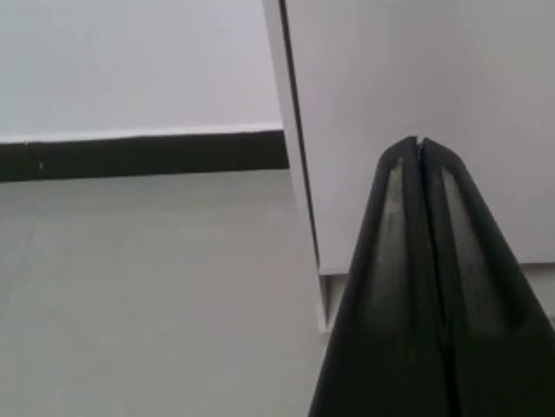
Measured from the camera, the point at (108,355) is 80.4 cm away.
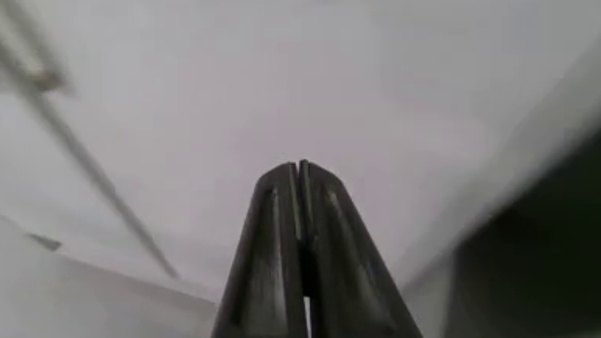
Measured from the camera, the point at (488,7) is 19.8 cm away.
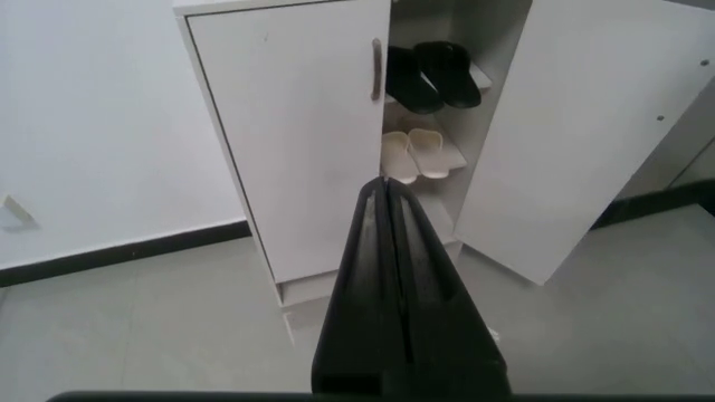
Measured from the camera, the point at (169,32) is 76.9 cm away.
